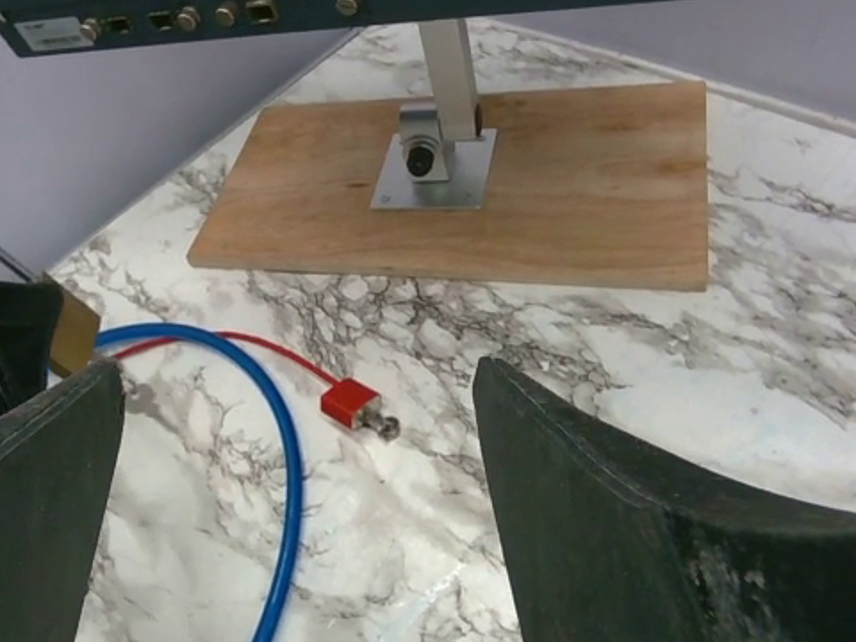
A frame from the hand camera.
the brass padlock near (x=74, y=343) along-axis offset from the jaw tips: 0.147m.
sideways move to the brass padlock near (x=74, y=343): Left: 0.133m.
